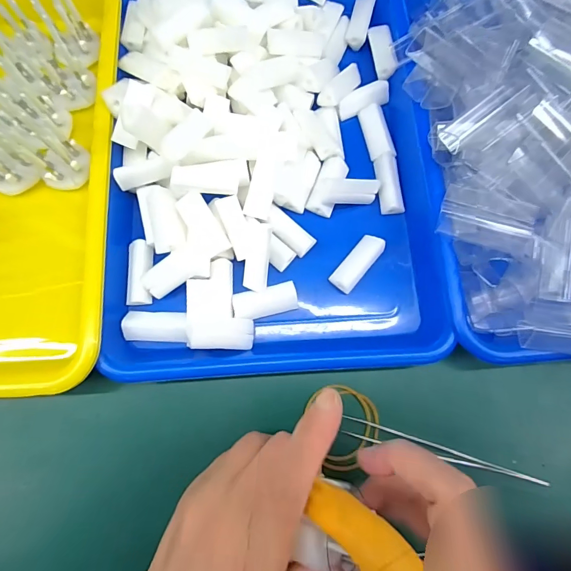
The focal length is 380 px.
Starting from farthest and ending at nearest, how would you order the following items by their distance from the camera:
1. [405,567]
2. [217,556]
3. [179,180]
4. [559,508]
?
1. [559,508]
2. [179,180]
3. [217,556]
4. [405,567]

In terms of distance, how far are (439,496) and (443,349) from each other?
11.2 cm

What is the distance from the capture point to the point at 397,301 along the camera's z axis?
0.288m

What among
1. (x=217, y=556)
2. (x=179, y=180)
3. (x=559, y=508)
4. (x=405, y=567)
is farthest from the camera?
(x=559, y=508)

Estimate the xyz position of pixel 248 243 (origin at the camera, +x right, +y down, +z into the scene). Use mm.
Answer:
(-26, -30, 272)

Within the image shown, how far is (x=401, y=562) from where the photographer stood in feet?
0.518

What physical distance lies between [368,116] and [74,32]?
0.801 feet

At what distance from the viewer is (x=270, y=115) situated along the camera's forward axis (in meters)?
0.296

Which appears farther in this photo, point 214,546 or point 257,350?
point 257,350

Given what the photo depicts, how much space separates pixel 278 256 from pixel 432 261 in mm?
111

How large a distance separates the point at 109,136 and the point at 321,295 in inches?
7.65

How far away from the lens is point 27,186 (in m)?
0.285

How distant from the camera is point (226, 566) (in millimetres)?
174

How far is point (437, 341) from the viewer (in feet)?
0.854

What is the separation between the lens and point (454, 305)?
26.0cm

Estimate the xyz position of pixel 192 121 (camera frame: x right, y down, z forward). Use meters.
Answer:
(-0.067, -0.119, 0.269)

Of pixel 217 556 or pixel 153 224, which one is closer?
pixel 217 556

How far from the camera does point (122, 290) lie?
271 mm

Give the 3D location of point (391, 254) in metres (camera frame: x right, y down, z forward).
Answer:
(0.081, -0.024, 0.293)

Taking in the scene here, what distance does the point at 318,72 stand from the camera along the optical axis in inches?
11.38

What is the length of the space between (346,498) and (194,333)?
0.415ft

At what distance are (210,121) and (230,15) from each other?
94mm
